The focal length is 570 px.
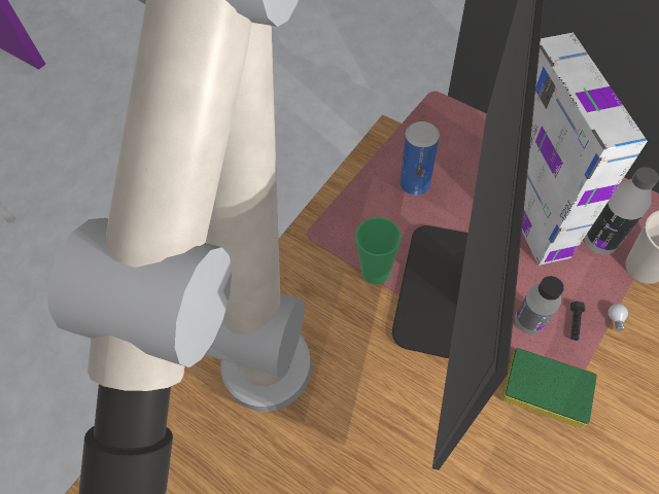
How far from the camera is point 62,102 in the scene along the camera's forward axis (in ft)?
6.907

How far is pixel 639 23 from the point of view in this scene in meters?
1.036

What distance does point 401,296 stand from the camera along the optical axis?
87.4 cm

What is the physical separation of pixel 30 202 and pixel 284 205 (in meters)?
0.847

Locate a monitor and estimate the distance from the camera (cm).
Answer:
(488,251), 51.9 cm

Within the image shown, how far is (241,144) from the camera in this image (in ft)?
1.546

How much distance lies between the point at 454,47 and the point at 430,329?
1.630 m

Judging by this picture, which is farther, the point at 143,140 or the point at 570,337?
the point at 570,337

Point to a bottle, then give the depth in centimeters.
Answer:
(540, 306), 77.3 centimeters

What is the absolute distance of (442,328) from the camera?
0.844 m

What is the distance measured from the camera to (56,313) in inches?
16.83

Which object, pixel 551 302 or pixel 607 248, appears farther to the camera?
pixel 607 248

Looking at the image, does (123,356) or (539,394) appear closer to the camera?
(123,356)

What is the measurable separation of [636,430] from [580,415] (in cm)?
9.1

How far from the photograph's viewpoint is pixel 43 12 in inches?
93.87

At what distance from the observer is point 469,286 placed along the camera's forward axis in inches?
25.27

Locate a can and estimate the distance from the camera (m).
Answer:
(418, 157), 0.893 m

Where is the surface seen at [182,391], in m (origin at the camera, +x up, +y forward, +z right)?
(-0.211, 0.823, -0.214)

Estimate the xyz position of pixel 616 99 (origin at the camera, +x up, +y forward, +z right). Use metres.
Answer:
(0.184, 0.703, 0.357)

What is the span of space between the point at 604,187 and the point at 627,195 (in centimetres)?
8.6

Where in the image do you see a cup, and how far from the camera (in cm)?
(377,242), 87.8 cm
